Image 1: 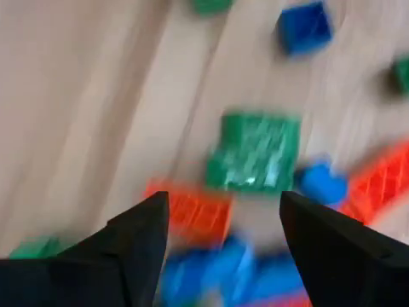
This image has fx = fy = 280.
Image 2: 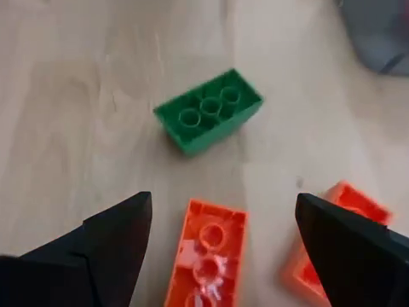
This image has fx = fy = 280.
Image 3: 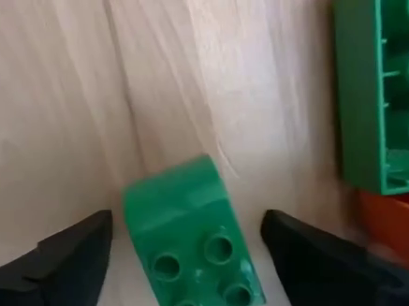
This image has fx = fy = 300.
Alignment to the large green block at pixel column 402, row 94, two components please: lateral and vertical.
Jog 5.6 cm right and 4.6 cm up.
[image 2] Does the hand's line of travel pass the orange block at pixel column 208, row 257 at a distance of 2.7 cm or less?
no
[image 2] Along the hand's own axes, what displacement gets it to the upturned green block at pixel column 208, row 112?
Estimate: 0.7 cm left, 2.0 cm up and 7.7 cm forward.
